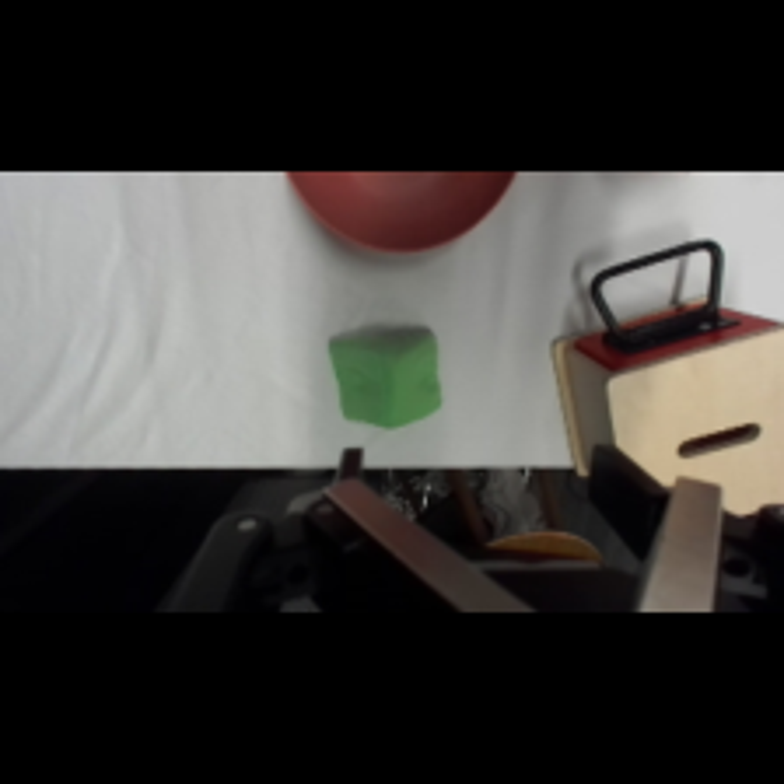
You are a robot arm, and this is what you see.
gripper aperture needed for the block at (386, 379)? (in cm) No need to be exact. Just the number.
Answer:
9
How far off is the black handle at (698, 320) from whoever took this picture? (in cm) No need to be exact. Just the number.
Answer:
33
What is the direct line distance between the pink bowl at (379, 211) and the block at (386, 379)? (in cm) No need to be exact. Just the number.
Answer:
14
How far away from the viewer does the block at (386, 379) sit? (in cm) No need to be exact. Just the number.
Answer:
37
Please report the distance between the lens and the pink bowl. (in cm) No need to be exact. Just the number.
Answer:
34
